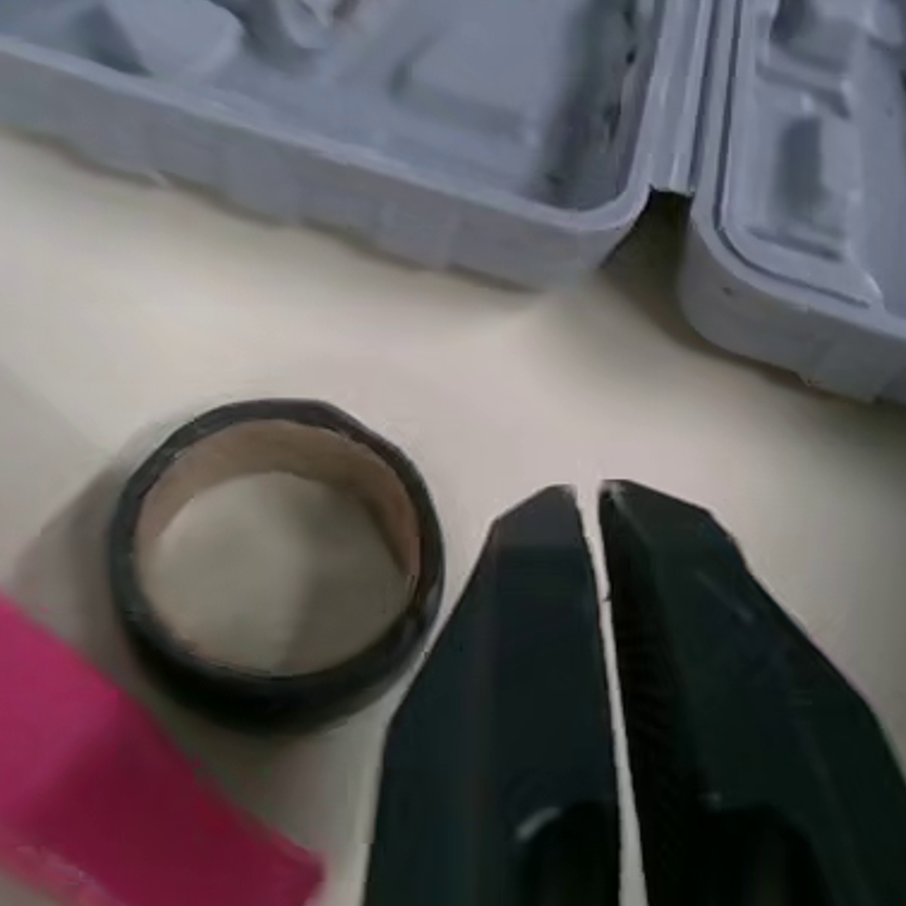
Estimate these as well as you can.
Please work out how wide the black tape roll is. Answer in inches. Tell me briefly. Answer: Approximately 1.6 inches.
distance camera the black tape roll
Answer in inches. Answer in a sentence. Answer: It's about 5.2 inches away.
